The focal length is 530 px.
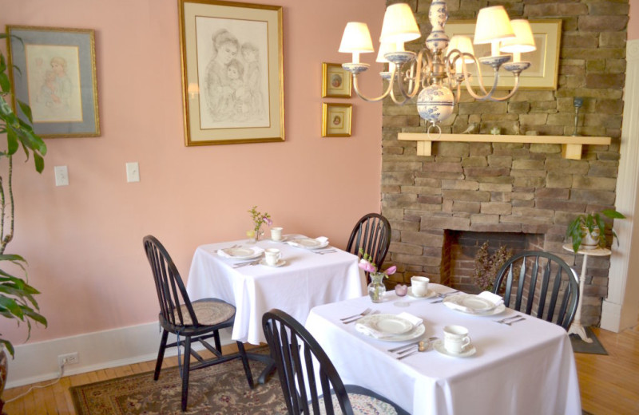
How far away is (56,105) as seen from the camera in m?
2.93

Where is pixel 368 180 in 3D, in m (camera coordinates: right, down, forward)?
(0.38, -0.21, 4.14)

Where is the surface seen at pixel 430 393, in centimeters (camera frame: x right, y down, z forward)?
(35, 58, 166)

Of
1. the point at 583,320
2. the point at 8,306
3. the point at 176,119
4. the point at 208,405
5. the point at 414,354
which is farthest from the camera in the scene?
the point at 583,320

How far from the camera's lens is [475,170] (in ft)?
12.9

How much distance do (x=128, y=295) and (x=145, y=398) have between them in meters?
0.68

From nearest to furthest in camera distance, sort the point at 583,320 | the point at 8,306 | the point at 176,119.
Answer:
the point at 8,306 < the point at 176,119 < the point at 583,320

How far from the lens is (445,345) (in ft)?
6.03

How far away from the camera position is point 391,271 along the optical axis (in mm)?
2326

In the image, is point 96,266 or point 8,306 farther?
point 96,266

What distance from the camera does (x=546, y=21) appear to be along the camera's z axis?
3633 mm

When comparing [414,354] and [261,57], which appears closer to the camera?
[414,354]

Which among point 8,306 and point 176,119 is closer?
point 8,306

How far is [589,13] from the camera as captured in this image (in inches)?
142

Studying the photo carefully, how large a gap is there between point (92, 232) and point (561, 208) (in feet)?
10.4

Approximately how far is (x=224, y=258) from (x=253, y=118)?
104cm

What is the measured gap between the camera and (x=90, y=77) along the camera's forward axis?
299 centimetres

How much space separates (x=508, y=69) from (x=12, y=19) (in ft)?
8.14

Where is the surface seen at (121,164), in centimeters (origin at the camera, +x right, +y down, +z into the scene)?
(-118, -25, 314)

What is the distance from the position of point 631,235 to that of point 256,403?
2.80m

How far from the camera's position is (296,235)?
362 cm

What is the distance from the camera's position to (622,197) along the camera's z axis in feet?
12.1

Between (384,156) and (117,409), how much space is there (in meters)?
2.52
